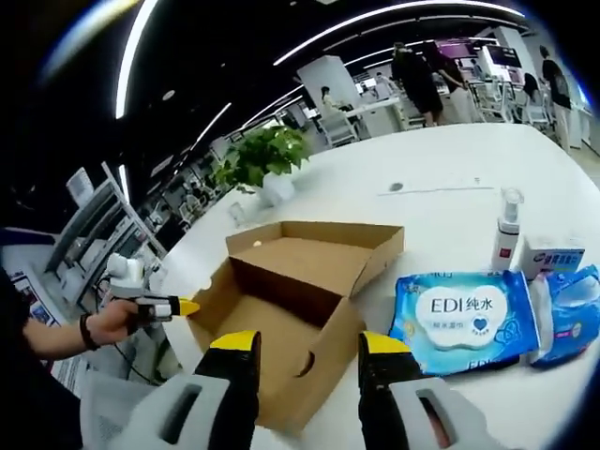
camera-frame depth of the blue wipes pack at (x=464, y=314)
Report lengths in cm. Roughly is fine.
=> 15
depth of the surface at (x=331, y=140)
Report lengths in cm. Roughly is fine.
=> 300
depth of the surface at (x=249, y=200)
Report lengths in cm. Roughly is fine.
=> 106
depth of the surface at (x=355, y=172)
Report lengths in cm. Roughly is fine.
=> 65
